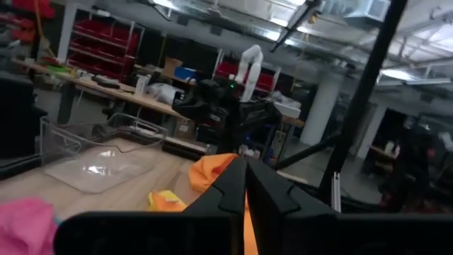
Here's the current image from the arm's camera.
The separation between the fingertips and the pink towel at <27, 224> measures 31.0 centimetres.
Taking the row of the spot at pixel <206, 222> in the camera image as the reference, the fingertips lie above it.
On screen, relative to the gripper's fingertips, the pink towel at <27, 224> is lower.
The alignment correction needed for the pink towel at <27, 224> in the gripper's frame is 24.9 centimetres left and 14.2 centimetres down.
